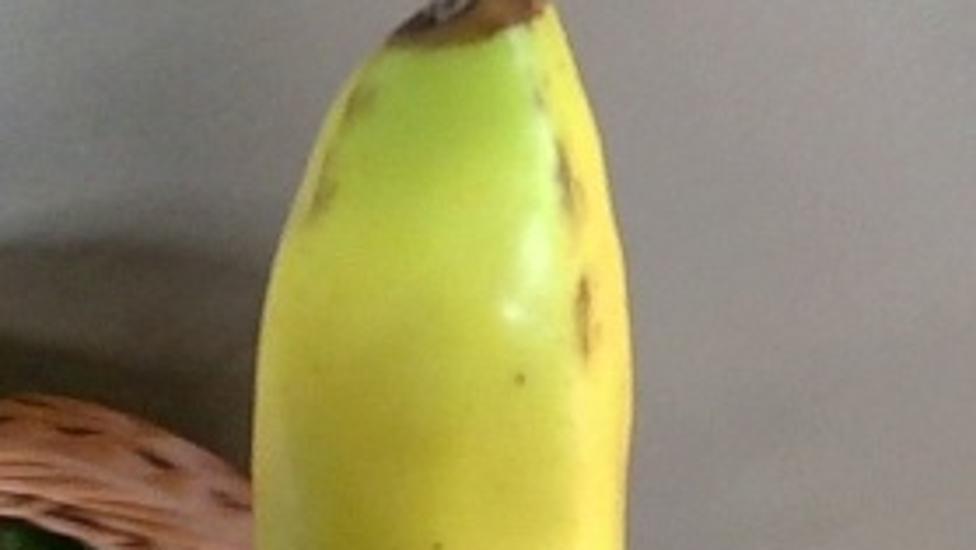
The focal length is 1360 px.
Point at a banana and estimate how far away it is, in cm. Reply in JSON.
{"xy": [442, 394], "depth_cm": 11.8}
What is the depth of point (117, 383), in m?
0.35
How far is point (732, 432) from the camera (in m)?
0.36
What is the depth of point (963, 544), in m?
0.38
